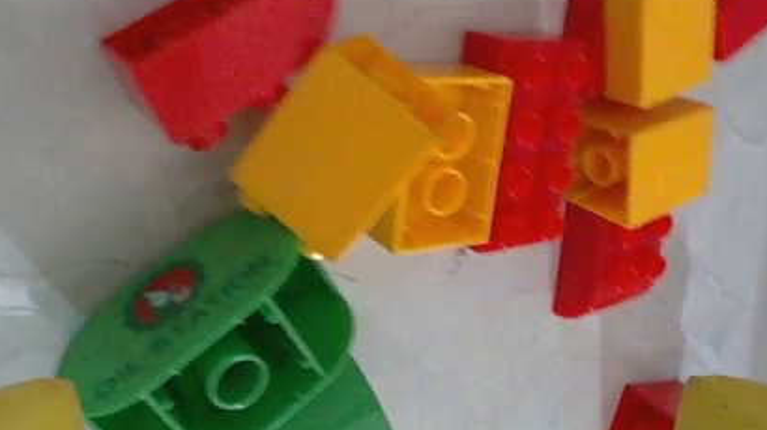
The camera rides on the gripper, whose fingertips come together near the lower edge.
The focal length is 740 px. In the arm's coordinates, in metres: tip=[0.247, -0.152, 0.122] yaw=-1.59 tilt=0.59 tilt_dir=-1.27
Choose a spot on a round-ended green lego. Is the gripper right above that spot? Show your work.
Round-ended green lego: pixel (204, 367)
Going straight down, the gripper lands at: (142, 187)
Gap right in the image: about -0.001 m
Gap up in the image: about -0.028 m
Image right, in the arm's axes = (cos(yaw), sin(yaw)) = (cos(-1.59), sin(-1.59)) = (-0.019, -1.000)
Image up, in the arm's axes = (-sin(yaw), cos(yaw)) = (1.000, -0.019)
Move = gap right * image right + gap up * image up = -0.001 * (-0.019, -1.000) + (-0.028) * (1.000, -0.019) = (-0.028, 0.002) m
Goal = tip + move = (0.247, -0.152) + (-0.028, 0.002) = (0.219, -0.150) m
Length of the move = sqrt((-0.028)^2 + 0.002^2) = 0.028 m
Lined up (within 0.02 m)? 0.028 >= 0.02, so no
